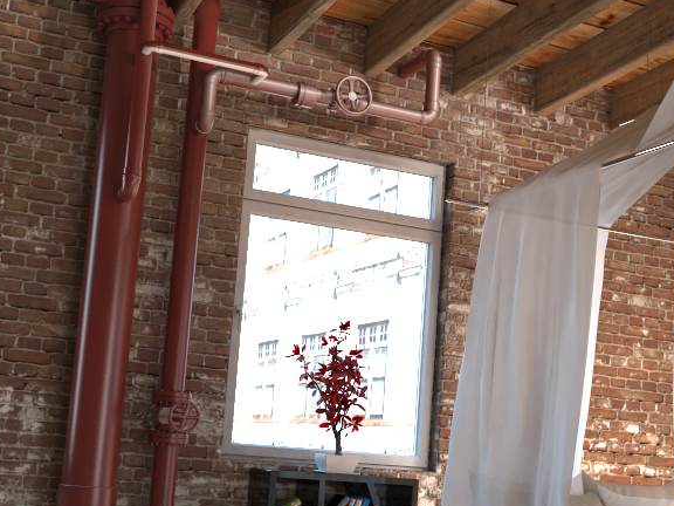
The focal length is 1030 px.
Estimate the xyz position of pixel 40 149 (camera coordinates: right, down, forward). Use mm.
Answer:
(-1475, -513, 5115)

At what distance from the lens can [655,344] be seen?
6.60 m

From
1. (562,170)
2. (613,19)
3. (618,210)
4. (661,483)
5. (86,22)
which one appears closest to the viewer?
(562,170)

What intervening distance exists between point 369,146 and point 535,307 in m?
2.08

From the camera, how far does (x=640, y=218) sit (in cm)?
668

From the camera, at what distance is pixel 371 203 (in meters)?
5.97

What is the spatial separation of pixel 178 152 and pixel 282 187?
64 cm

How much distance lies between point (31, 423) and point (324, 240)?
1893 mm

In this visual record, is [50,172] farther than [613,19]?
No

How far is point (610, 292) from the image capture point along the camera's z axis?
21.3 feet

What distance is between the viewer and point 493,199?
4569 mm

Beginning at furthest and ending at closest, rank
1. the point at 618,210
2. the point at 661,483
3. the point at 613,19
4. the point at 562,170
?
the point at 661,483, the point at 613,19, the point at 618,210, the point at 562,170

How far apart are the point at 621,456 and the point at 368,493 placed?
75.5 inches

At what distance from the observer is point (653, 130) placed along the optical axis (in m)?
3.98

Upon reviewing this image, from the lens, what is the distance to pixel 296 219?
574cm

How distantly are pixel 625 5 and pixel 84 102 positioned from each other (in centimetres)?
289

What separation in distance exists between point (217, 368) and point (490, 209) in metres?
1.70

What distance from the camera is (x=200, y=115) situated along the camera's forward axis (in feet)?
16.7

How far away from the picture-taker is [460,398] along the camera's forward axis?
14.5 feet

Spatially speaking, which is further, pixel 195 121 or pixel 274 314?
pixel 274 314

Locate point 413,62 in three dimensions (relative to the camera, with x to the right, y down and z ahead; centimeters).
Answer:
(42, -107, 589)

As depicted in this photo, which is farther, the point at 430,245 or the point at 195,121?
the point at 430,245

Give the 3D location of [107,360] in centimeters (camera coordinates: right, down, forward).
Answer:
(-108, 50, 479)
